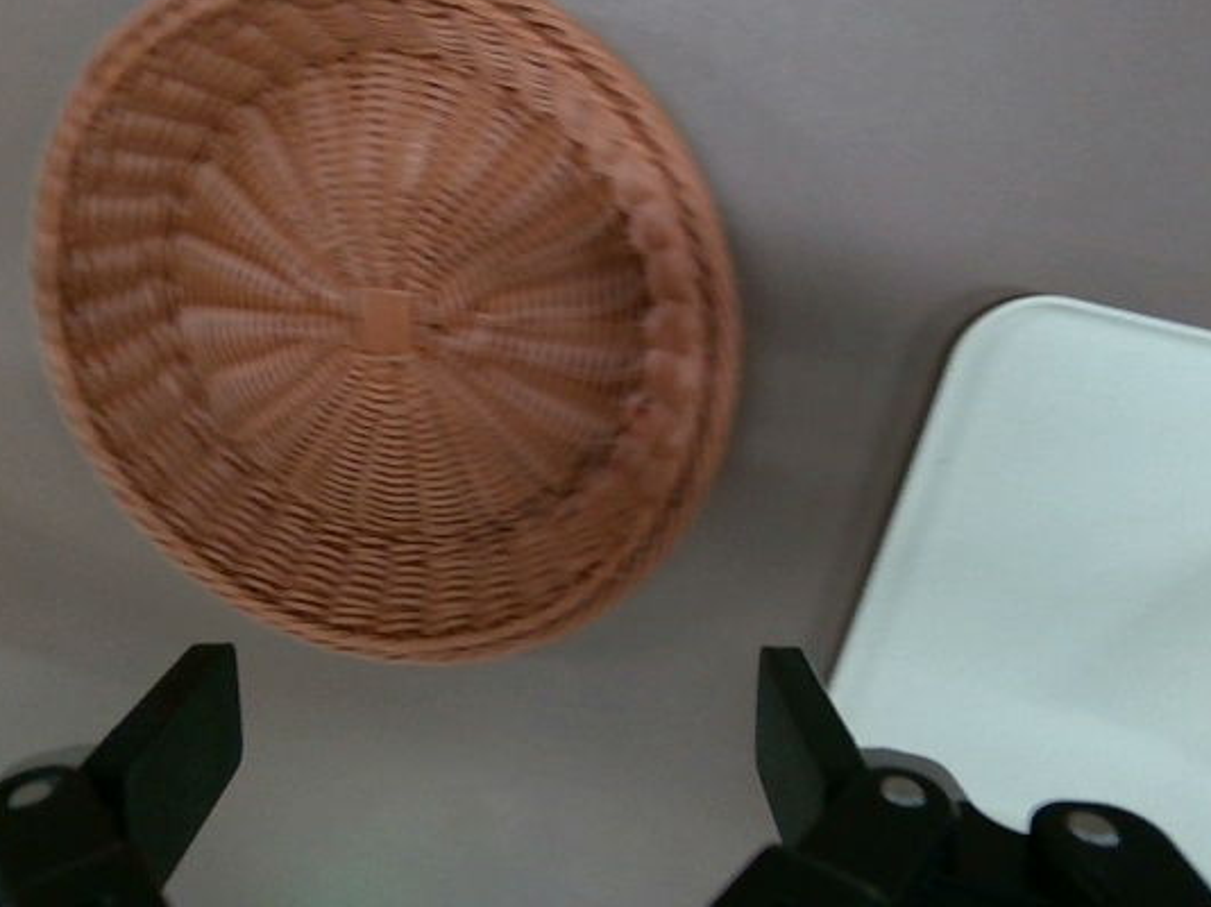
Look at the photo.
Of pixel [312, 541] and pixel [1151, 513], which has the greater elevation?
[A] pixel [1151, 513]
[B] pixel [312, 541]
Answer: B
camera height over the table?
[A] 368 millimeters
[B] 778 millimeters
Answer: A
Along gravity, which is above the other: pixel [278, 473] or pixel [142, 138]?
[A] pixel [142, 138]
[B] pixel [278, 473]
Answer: A
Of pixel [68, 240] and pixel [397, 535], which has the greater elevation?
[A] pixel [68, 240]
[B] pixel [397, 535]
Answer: A
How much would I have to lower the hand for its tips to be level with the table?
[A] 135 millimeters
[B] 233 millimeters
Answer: B
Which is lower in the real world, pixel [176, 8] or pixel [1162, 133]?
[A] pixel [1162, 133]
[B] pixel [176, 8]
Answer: A
